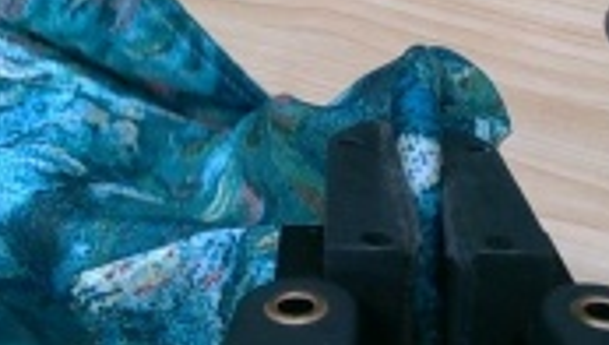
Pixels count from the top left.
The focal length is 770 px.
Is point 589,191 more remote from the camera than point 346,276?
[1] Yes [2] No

1

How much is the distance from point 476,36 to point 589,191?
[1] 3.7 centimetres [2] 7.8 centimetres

2

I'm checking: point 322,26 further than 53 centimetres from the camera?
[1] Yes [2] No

2

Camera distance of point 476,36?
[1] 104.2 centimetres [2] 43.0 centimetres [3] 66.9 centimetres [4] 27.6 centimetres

4

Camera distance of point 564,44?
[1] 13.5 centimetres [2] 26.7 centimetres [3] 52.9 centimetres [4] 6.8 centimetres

2

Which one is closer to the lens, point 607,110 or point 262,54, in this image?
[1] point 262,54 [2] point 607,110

2

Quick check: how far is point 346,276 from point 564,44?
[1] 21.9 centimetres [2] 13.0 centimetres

1

